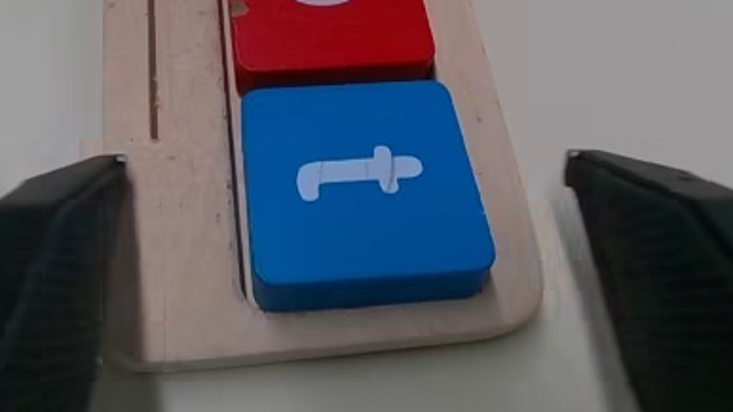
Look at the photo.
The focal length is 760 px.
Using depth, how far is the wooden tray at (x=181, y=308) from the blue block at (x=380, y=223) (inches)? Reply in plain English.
The actual distance between the wooden tray at (x=181, y=308) and the blue block at (x=380, y=223) is close to 1.1 inches.
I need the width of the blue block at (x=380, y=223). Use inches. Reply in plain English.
The breadth of the blue block at (x=380, y=223) is about 1.2 inches.
